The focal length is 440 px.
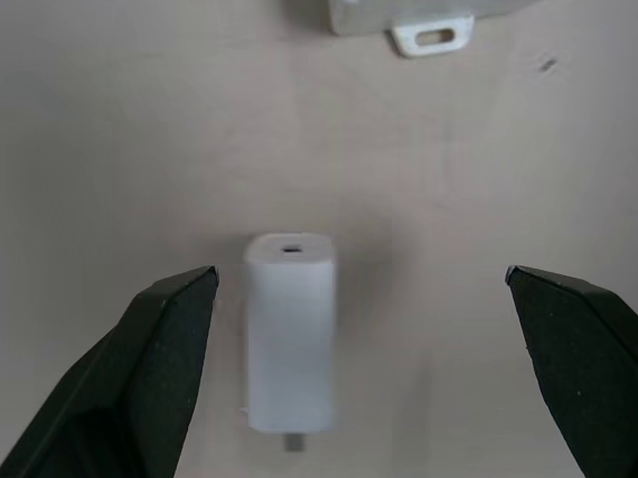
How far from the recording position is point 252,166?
0.431 feet

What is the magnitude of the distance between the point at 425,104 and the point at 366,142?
20 mm

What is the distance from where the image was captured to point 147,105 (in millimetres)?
127

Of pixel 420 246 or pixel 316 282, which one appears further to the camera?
pixel 420 246

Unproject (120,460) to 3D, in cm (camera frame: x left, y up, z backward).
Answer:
(2.8, -3.1, -6.1)

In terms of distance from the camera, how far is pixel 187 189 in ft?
0.432

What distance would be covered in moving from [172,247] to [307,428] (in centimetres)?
6.6

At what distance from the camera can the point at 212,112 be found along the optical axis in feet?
0.419

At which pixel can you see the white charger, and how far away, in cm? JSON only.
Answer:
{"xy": [288, 331], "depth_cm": 10.8}

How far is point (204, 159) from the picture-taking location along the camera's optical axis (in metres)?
0.130

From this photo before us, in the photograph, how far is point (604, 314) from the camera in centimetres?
7.2

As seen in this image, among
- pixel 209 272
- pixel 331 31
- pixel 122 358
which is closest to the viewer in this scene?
pixel 122 358

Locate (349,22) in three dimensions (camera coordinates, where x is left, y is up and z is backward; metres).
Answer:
(-0.008, 0.056, -0.114)

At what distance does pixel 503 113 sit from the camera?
5.14 inches

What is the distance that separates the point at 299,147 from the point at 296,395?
2.75 inches

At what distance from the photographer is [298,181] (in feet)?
0.436

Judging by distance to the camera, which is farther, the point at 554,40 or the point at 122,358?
the point at 554,40

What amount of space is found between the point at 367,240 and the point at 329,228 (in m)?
0.012
